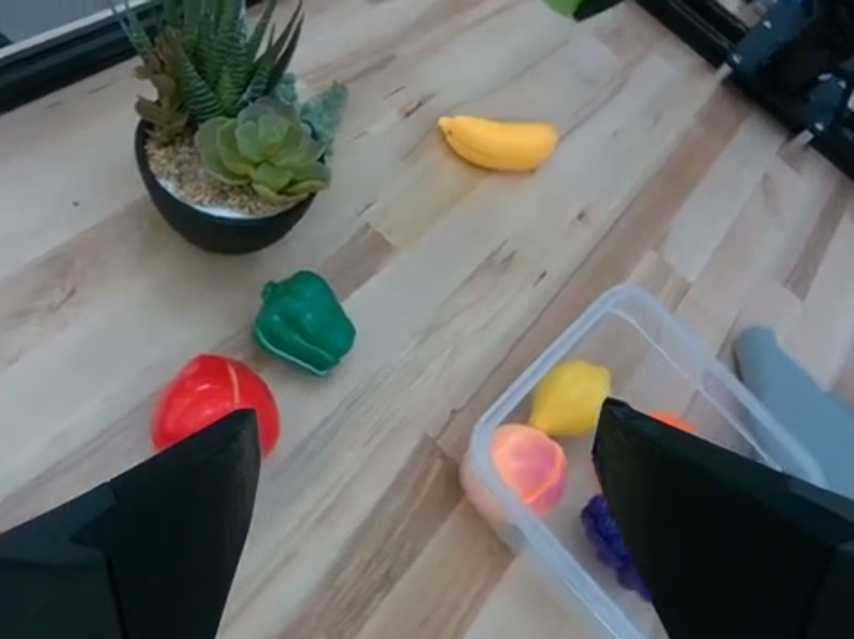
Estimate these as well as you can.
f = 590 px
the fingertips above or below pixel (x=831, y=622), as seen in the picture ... above
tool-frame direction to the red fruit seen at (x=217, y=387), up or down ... down
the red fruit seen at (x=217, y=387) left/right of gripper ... left
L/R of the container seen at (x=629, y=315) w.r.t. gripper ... right
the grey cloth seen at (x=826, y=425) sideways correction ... right by 0.313 m
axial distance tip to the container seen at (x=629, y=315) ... 0.244 m
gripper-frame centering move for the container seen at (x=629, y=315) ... right by 0.150 m and down by 0.059 m
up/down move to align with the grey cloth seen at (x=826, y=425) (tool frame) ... down by 0.148 m
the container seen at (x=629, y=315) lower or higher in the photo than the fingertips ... higher
